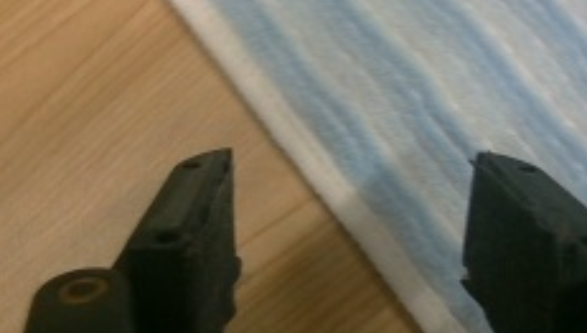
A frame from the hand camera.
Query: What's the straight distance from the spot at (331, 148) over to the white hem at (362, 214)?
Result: 2 centimetres
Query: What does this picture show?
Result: A blue and white striped cloth lies on a wood-grain surface, with the two dark jaws of a gripper visible at the bottom of the view.
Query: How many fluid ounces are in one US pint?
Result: There are 16 US fluid ounces in one US pint.
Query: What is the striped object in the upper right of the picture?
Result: It is a cloth that looks like a towel.
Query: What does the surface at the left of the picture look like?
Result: It is a light brown surface with a wood grain.
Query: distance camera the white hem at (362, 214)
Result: 13 centimetres
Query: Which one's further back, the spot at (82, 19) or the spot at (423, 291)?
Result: the spot at (82, 19)
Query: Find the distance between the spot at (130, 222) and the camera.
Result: 14 centimetres
